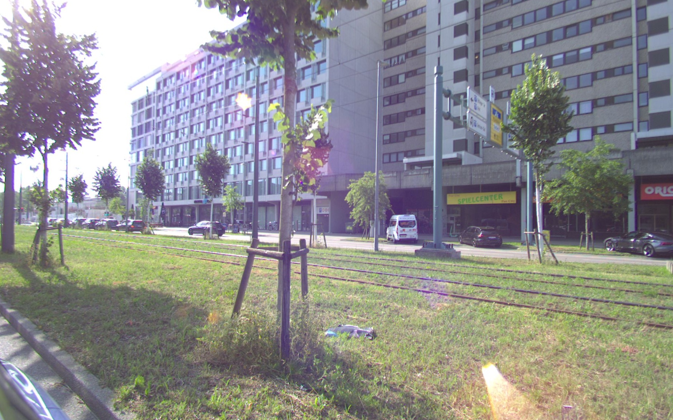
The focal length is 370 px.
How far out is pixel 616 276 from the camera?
9.66 meters

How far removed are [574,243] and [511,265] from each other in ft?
69.4

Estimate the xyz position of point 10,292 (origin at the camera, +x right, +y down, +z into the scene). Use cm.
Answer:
(-577, 142, 639)

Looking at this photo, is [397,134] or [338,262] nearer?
[338,262]

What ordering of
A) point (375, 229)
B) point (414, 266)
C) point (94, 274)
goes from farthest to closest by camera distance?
point (375, 229), point (414, 266), point (94, 274)

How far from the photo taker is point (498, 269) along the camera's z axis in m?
10.8

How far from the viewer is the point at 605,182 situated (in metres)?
23.4

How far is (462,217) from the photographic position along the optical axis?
4082 centimetres

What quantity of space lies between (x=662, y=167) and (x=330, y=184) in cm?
2770

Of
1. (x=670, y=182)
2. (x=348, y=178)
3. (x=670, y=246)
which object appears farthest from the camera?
(x=348, y=178)

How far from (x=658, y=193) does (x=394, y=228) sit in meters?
18.4

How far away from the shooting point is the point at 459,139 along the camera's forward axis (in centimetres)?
4469

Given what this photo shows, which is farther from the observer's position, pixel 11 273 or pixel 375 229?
pixel 375 229

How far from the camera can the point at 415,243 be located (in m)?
30.5

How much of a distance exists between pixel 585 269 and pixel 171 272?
11865 mm

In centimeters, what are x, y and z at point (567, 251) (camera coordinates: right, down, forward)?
(1440, 252, 2335)

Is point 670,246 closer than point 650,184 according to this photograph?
Yes

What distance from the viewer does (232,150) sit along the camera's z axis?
59.3 meters

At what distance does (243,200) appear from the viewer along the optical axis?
5669cm

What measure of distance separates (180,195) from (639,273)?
7123cm

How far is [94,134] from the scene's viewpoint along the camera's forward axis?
10.4 meters

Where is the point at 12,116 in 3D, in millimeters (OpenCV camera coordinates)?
(-8422, -2351, 9376)

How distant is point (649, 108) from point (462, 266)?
34.3 m
